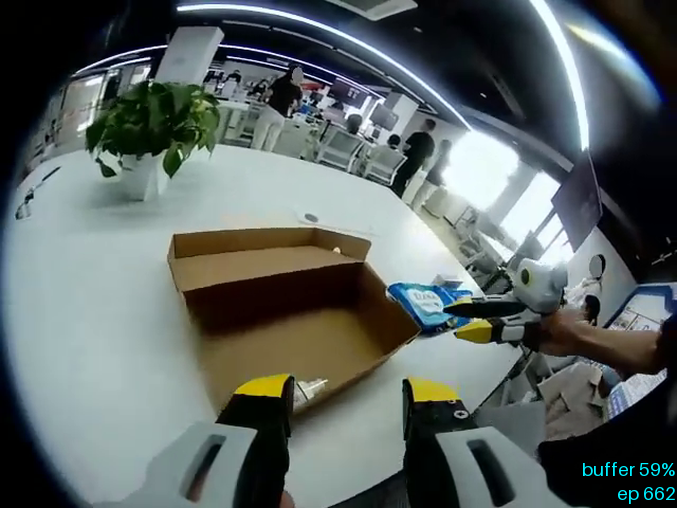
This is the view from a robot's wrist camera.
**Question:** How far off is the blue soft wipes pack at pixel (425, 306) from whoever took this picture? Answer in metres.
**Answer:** The depth is 0.461 meters.

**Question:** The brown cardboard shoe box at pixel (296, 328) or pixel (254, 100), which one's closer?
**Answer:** the brown cardboard shoe box at pixel (296, 328)

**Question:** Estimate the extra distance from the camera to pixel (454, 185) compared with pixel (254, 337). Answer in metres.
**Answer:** Roughly 3.982 meters farther from the camera.

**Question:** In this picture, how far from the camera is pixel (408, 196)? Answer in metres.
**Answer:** The camera is 3.665 meters from pixel (408, 196).

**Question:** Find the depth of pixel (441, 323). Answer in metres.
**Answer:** Its depth is about 0.453 meters.

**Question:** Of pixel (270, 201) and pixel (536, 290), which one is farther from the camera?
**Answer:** Probably pixel (270, 201).

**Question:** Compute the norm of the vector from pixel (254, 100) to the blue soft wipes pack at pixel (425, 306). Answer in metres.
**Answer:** Roughly 3.007 meters.

